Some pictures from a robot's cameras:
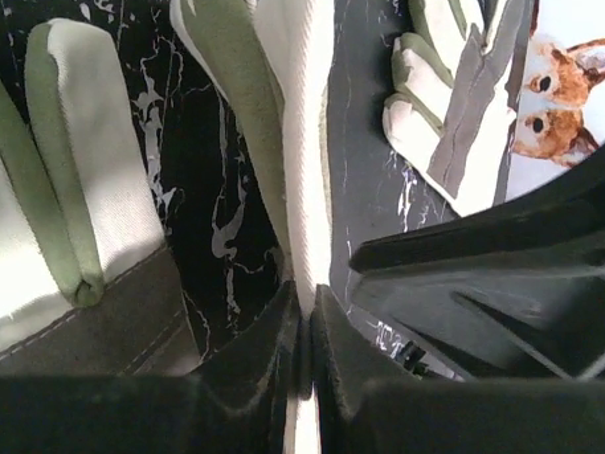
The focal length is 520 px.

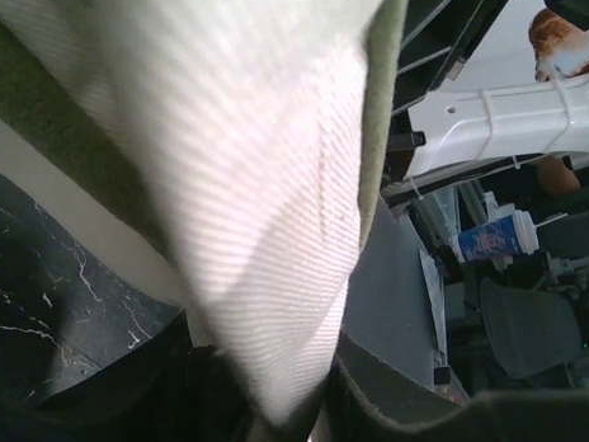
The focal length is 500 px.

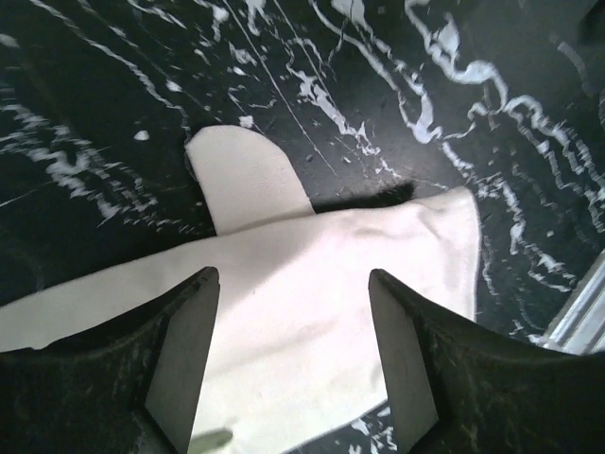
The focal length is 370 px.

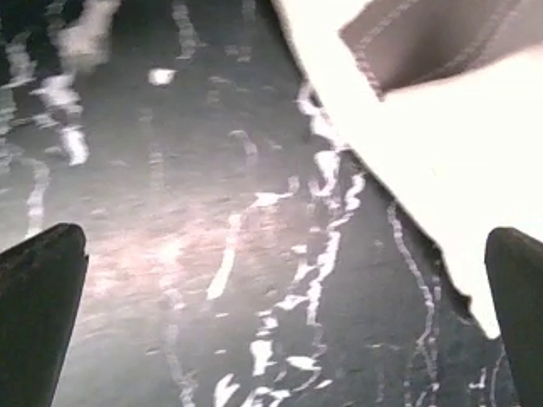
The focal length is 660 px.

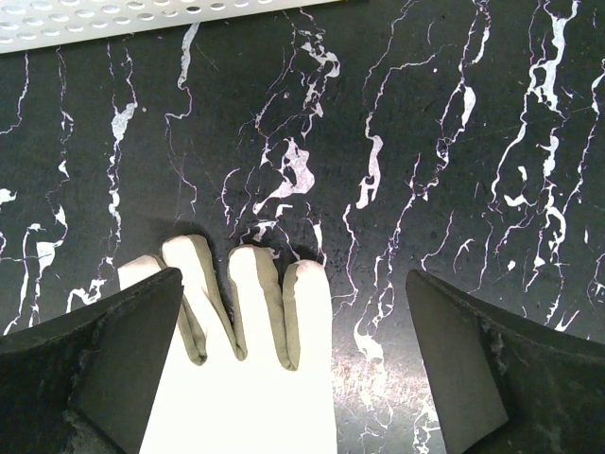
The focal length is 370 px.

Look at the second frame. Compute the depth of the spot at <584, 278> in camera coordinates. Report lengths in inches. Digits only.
131.3
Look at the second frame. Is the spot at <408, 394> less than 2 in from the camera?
No.
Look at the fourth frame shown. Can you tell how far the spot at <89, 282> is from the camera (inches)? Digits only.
8.2
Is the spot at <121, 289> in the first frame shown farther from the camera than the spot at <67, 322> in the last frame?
Yes.
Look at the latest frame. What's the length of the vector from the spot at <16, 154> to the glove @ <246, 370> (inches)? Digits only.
8.8
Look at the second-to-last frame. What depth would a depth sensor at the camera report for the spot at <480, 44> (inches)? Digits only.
9.9
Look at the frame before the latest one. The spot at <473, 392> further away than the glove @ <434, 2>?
Yes.
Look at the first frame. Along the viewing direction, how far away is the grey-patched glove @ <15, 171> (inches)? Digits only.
5.5
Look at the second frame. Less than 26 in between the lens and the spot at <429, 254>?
No.
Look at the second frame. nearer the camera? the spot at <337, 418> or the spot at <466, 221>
spot at <337, 418>
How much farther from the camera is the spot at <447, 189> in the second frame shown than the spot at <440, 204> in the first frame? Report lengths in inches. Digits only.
28.3
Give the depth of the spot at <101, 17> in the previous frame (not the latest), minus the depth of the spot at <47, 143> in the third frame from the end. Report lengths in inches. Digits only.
1.1
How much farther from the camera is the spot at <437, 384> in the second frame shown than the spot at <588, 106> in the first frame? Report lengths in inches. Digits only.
8.9
